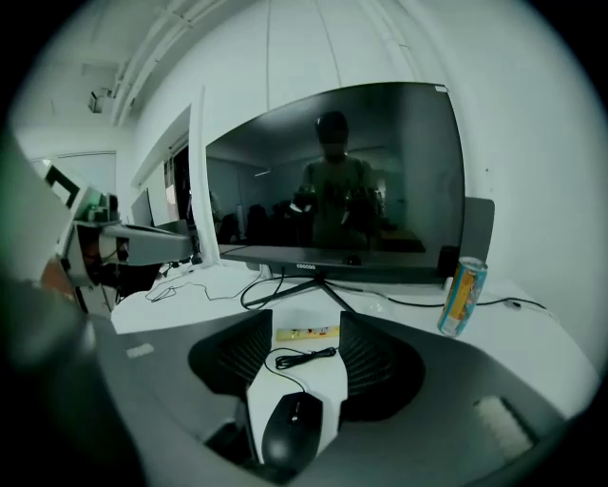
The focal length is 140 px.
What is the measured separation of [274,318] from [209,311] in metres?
0.188

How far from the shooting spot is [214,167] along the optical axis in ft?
1.130

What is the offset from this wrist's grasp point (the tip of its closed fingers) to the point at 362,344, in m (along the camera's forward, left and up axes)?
(-0.038, -0.039, -0.006)

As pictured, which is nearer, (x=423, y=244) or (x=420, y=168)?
(x=420, y=168)

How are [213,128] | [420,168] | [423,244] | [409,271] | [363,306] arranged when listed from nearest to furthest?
[420,168], [423,244], [409,271], [363,306], [213,128]

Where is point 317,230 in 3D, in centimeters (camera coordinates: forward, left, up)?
(28.2, -2.4, 2.1)

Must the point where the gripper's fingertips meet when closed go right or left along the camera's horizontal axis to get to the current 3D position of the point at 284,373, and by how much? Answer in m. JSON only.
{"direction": "left", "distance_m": 0.027}

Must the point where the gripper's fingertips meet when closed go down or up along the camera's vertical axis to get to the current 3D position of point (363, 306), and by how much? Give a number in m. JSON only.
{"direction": "down", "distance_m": 0.100}

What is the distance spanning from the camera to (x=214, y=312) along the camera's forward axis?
320mm

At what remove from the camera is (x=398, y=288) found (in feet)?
1.119

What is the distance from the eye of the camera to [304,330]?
258 mm

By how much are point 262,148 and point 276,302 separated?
0.374 m

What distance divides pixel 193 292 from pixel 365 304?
21.35 inches

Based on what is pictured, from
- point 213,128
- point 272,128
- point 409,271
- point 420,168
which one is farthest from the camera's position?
point 213,128

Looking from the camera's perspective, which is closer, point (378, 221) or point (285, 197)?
point (378, 221)

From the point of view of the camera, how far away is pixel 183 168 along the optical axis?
110.9 cm

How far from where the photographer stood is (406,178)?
0.196 metres

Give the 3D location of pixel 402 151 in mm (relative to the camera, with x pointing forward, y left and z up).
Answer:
(186, -157, 146)

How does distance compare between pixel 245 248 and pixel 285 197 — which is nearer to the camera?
pixel 285 197

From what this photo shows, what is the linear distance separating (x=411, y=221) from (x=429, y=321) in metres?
0.215

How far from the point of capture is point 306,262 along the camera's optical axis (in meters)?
0.310

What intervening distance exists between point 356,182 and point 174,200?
173.7 centimetres

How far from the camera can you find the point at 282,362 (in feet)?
0.639

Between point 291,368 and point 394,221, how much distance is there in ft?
0.982

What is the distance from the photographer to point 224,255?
1.365 ft

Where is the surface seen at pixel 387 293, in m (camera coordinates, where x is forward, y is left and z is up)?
(0.333, -0.212, -0.136)

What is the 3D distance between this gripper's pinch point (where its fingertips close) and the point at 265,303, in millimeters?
287
